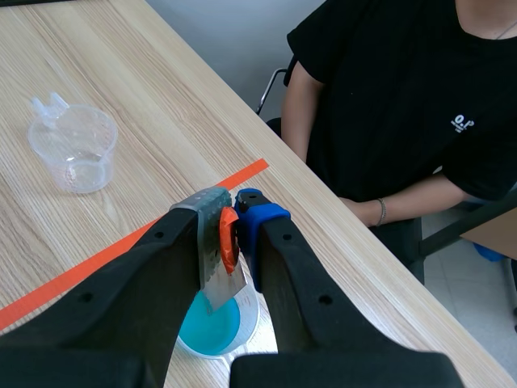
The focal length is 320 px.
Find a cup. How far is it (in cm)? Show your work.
Pixel: (73, 137)
Edges: (66, 190), (75, 104)
Span in the image = √((75 − 66)² + (190 − 104)²) = 86 px
True span ≈ 11.0 cm
Distance = focal length × true span / span in the image = 320 × 11.0 / 86 = 40.9 cm
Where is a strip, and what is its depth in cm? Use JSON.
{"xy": [63, 282], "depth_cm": 36.7}
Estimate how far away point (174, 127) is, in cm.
53.4
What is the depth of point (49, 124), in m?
0.388
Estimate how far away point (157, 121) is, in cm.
52.9
